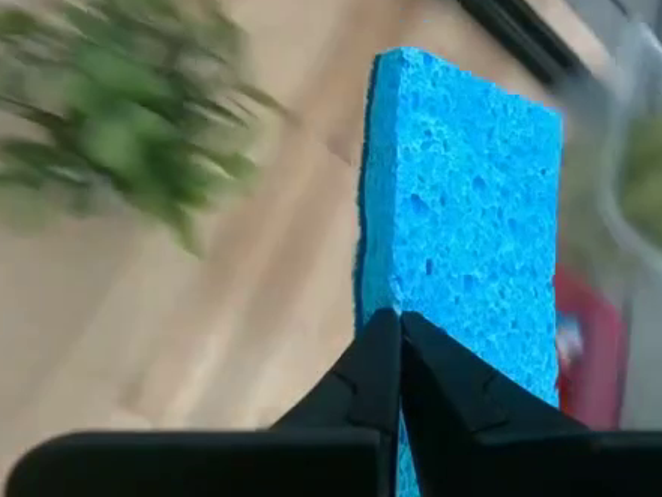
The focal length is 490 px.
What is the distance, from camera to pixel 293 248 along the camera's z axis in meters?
0.441

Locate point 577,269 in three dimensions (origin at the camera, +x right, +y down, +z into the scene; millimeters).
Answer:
(245, 21, 475)

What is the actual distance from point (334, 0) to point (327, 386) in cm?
50.0

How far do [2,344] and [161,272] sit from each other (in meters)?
0.109

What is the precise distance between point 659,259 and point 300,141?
1.105ft

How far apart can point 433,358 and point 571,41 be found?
0.742 m

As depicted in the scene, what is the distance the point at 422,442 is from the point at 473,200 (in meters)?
0.067

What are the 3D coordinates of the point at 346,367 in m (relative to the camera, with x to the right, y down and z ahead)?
(0.002, 0.019, 0.077)

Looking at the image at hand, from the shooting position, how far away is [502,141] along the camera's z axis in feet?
0.442

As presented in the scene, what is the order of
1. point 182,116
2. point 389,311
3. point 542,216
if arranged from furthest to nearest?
point 182,116
point 542,216
point 389,311

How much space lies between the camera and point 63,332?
1.112ft

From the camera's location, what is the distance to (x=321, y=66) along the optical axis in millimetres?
467

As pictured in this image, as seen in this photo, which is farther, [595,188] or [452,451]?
[595,188]

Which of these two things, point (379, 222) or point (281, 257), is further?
point (281, 257)

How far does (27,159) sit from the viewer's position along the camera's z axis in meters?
0.334

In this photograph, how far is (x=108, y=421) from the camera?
1.110 ft

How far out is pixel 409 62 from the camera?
121 mm

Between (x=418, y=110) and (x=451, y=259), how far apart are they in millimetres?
38

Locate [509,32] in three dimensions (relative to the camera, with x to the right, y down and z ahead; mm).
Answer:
(221, -267, 593)

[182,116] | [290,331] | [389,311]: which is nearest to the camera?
[389,311]

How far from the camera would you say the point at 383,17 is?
0.520 m

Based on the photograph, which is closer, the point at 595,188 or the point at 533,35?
the point at 595,188

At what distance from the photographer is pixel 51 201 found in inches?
13.52
